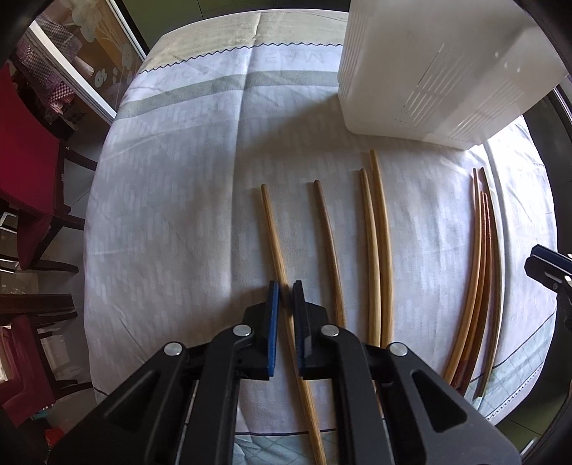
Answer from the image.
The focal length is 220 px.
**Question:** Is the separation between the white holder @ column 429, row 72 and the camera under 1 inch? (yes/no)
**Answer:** No

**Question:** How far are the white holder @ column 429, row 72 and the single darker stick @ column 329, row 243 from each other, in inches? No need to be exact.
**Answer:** 5

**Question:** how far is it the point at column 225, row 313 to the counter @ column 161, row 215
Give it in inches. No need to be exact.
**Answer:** 3

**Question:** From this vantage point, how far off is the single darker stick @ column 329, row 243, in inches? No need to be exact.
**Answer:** 5

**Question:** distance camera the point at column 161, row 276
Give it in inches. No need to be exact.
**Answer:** 5

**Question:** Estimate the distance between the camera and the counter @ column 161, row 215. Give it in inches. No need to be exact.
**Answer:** 5

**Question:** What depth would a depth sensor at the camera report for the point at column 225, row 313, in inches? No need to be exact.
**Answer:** 5

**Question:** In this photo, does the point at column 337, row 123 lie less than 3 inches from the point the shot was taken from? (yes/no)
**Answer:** No

